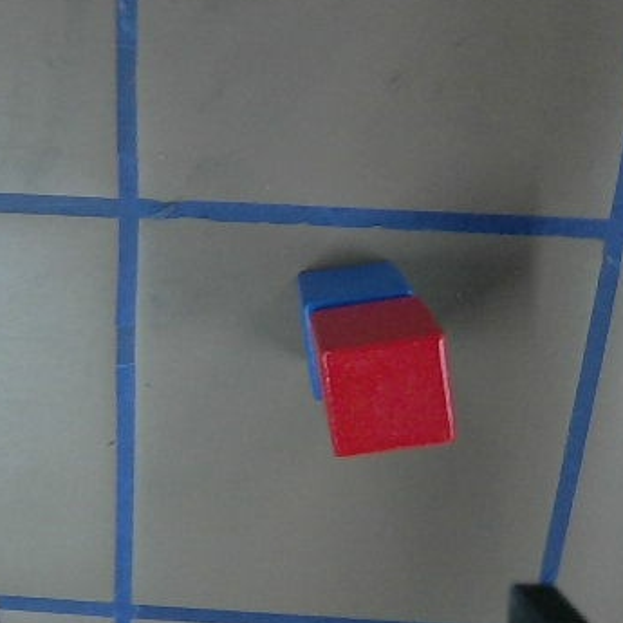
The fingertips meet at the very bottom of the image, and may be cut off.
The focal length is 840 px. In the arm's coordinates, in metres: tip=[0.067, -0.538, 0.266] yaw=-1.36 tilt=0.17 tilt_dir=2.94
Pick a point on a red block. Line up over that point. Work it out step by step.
Red block: at (381, 349)
Going straight down, the gripper lands at: (247, 286)
Error right in the picture: about 0.054 m
Error up in the picture: about -0.003 m
Picture right, in the arm's axes = (cos(yaw), sin(yaw)) = (cos(-1.36), sin(-1.36)) = (0.209, -0.978)
Picture up, in the arm's axes = (-sin(yaw), cos(yaw)) = (0.978, 0.209)
Move = error right * picture right + error up * picture up = 0.054 * (0.209, -0.978) + (-0.003) * (0.978, 0.209) = (0.008, -0.053) m
Target = tip + move = (0.067, -0.538) + (0.008, -0.053) = (0.075, -0.591) m
Distance to move = sqrt(0.008^2 + (-0.053)^2) = 0.054 m
Lined up before the move (within 0.02 m)? 0.054 >= 0.02, so no
